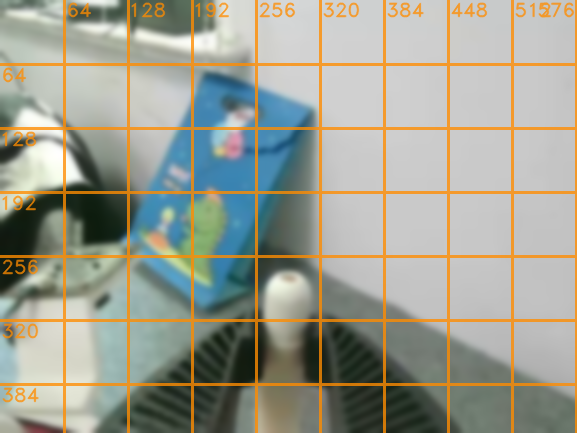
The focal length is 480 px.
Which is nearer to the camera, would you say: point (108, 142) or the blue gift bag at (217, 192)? The blue gift bag at (217, 192)
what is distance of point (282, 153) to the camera 586 mm
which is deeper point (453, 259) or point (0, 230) Point (0, 230)
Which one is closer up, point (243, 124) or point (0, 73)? Point (243, 124)
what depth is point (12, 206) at 770 mm
